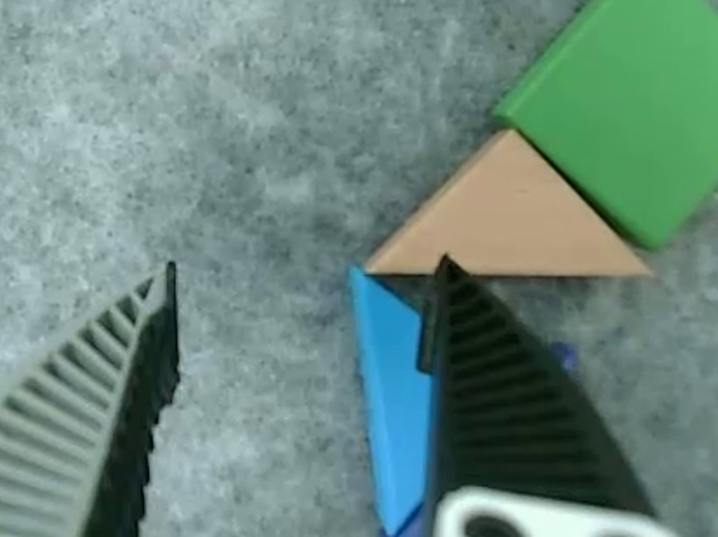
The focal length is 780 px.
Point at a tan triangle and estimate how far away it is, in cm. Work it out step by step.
Pixel: (510, 225)
Endpoints: (506, 274), (507, 128)
Size in pixels = √((507 - 506)² + (274 - 128)²) = 146 px
True size ≈ 2.4 cm
Depth = focal length · true size / size in pixels = 780 · 2.4 / 146 = 12.8 cm
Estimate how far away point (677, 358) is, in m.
0.141
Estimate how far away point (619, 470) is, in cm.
8.5
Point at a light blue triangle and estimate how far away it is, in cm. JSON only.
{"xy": [392, 372], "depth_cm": 13.4}
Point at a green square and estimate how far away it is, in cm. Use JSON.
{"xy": [649, 94], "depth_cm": 12.7}
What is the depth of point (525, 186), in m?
0.128
